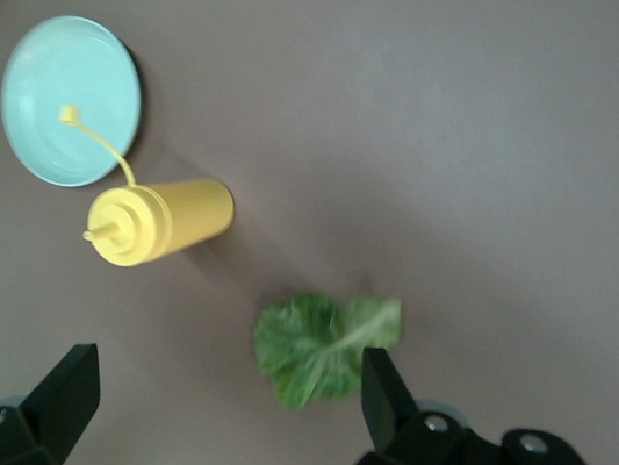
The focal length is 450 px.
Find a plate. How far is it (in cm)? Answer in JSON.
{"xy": [69, 61], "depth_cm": 54.6}
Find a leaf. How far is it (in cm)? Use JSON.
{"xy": [311, 342], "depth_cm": 45.5}
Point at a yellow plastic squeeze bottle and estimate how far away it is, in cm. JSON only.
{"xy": [138, 223], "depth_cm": 34.3}
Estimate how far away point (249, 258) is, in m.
0.49
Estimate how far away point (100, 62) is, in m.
0.53
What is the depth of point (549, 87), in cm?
39.2
